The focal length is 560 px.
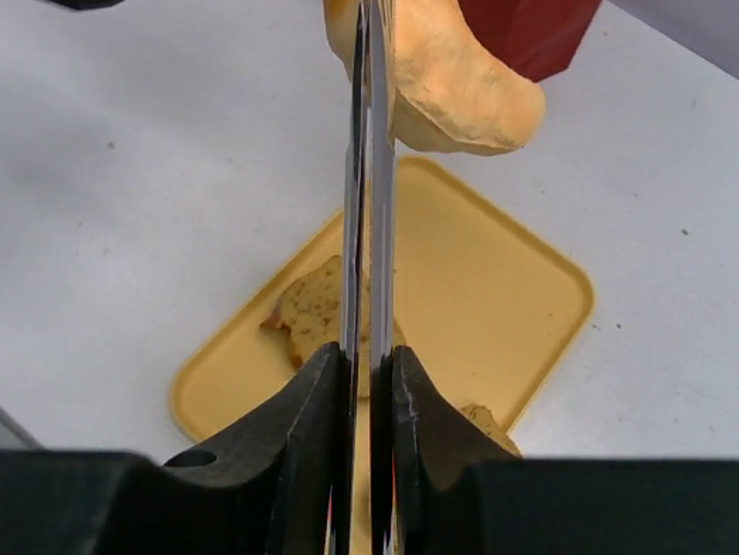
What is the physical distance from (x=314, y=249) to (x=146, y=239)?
0.14 metres

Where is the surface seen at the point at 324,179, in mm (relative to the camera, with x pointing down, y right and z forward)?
(-88, -40, 505)

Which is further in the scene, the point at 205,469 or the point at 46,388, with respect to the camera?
the point at 46,388

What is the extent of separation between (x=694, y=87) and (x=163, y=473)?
0.69 meters

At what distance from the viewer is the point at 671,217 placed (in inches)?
20.24

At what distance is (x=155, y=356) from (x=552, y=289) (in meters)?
0.33

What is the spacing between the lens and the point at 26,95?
0.52 m

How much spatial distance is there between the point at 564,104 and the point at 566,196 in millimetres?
110

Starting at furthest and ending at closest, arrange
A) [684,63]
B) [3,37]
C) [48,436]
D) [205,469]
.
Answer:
[684,63]
[3,37]
[48,436]
[205,469]

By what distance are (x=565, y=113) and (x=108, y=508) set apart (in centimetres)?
59.2

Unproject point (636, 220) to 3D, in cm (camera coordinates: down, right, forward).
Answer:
(-5.4, 25.0, 51.1)

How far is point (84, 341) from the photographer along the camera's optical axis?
0.43 meters

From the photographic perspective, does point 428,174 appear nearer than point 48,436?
No

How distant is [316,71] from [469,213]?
21.1cm

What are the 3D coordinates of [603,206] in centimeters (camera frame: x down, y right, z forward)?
(-6.7, 22.0, 51.4)

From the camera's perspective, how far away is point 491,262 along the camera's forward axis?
1.574ft

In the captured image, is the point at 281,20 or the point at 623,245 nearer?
the point at 623,245

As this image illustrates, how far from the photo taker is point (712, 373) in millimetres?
454

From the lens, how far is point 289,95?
54.1 centimetres

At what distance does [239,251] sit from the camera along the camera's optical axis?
0.47 m

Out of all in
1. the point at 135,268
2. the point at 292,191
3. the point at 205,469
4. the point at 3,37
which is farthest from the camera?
the point at 3,37

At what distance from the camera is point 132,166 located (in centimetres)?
49.8

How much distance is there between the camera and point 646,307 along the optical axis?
475mm
